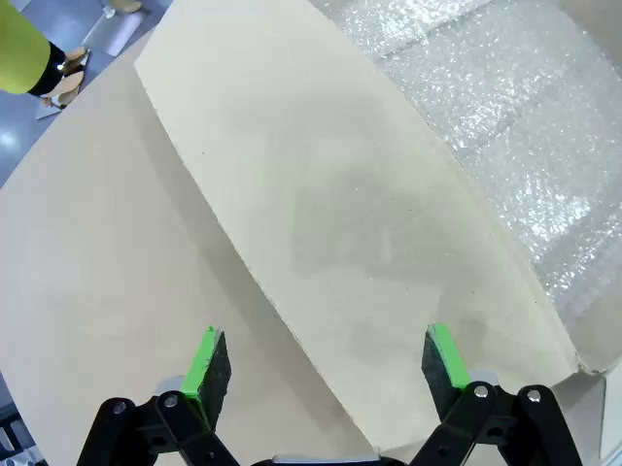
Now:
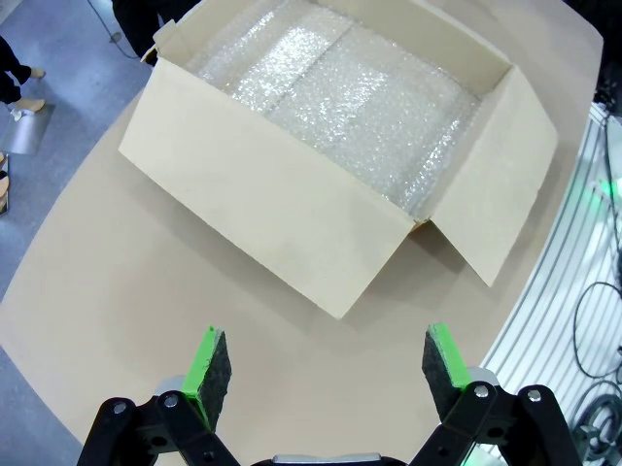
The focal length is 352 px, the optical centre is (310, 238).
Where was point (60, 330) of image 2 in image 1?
[19, 282]
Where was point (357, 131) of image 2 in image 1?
[514, 139]
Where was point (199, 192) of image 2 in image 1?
[216, 163]
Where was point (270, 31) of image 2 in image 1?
out of view
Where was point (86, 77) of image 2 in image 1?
out of view
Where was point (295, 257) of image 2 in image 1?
[344, 343]
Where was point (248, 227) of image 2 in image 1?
[277, 256]
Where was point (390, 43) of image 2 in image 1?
[579, 28]
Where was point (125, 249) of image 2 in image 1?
[110, 208]
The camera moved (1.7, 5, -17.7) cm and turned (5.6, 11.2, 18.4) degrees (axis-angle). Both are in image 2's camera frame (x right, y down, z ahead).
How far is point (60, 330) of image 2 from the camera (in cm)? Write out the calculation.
Match in image 1: (19, 282)
Lens distortion: too large to triangulate
Depth by eye ≈ 38.8 cm
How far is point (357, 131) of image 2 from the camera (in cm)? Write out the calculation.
Match in image 1: (514, 139)
Lens distortion: too large to triangulate
Depth by eye ≈ 42.5 cm
